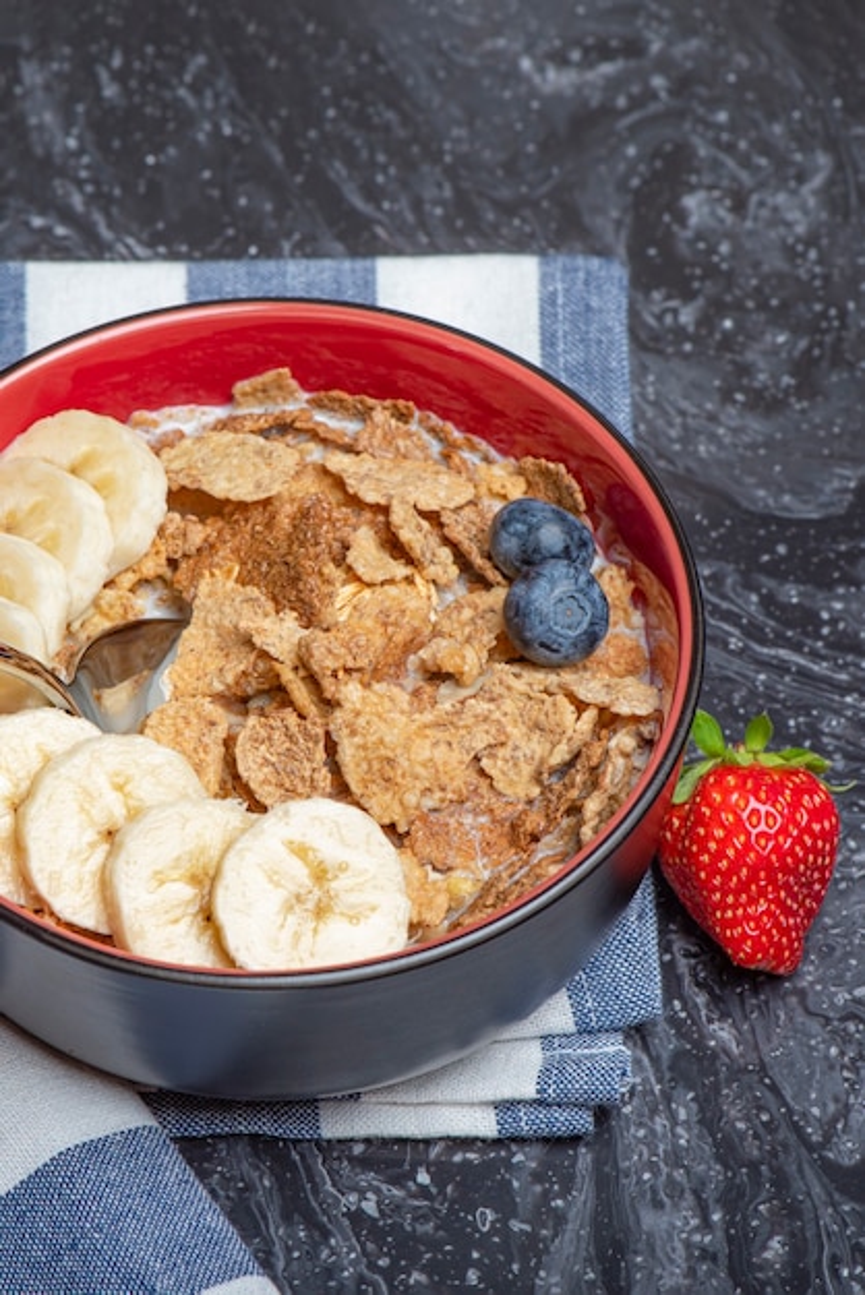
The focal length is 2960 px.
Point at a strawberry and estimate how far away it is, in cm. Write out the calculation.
Pixel: (752, 845)
Edges: (752, 720), (764, 969)
Size in pixels = sqrt((764 - 752)**2 + (969 - 720)**2) = 249 px
Physical size ~ 4.2 cm
Distance from the camera = focal length * physical size / size in pixels = 2960 * 4.2 / 249 = 49.9 cm
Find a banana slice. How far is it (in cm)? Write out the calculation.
Pixel: (311, 888)
Edges: (212, 905), (402, 874)
Size in pixels = sqrt((402 - 212)**2 + (905 - 874)**2) = 193 px
Physical size ~ 3.0 cm
Distance from the camera = focal length * physical size / size in pixels = 2960 * 3.0 / 193 = 46.0 cm
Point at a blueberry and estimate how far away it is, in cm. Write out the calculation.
Pixel: (537, 536)
Edges: (491, 534), (592, 540)
Size in pixels = sqrt((592 - 491)**2 + (540 - 534)**2) = 101 px
Physical size ~ 1.7 cm
Distance from the camera = focal length * physical size / size in pixels = 2960 * 1.7 / 101 = 49.8 cm
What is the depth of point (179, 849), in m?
0.456
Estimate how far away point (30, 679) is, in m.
0.480
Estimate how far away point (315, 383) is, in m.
0.544
